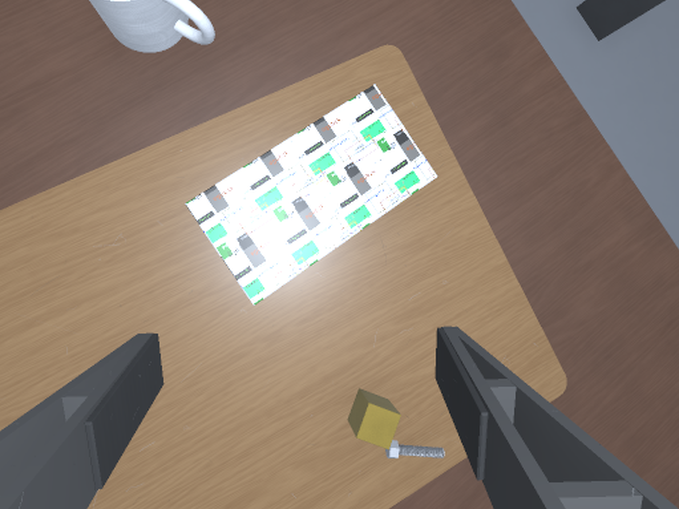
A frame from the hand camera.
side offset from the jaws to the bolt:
3.2 in right
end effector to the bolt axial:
7.2 in
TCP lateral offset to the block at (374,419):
1.8 in right
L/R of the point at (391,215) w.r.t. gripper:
right
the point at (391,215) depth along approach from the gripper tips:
9.9 in
